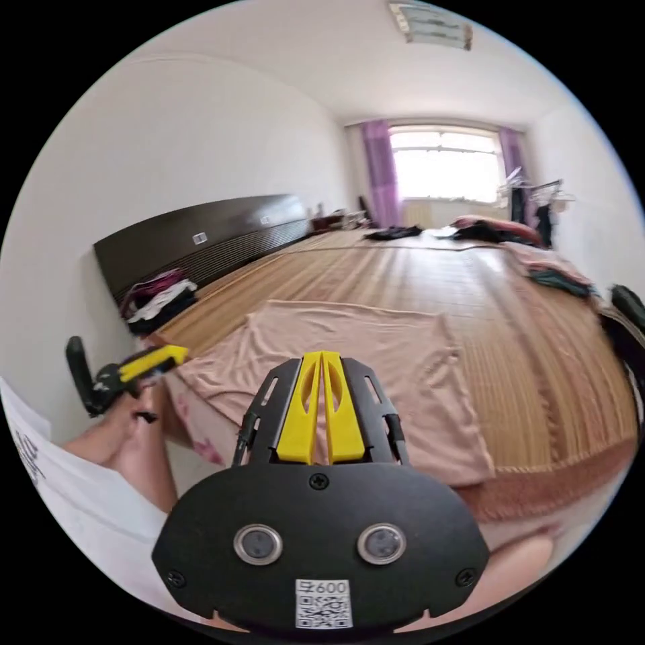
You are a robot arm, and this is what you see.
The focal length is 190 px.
the spot at (x=233, y=186) camera range: 142 cm
d(the spot at (x=233, y=186), the spot at (x=239, y=316)): 167 cm
straight-line distance the spot at (x=176, y=215) to the spot at (x=474, y=327): 185 cm
nearest pick (the spot at (x=474, y=327), the spot at (x=176, y=215)): The spot at (x=474, y=327)
distance from the spot at (x=459, y=210) to the spot at (x=291, y=202): 346 cm
the spot at (x=291, y=202) camera range: 206 cm
range to the spot at (x=295, y=214): 213 cm
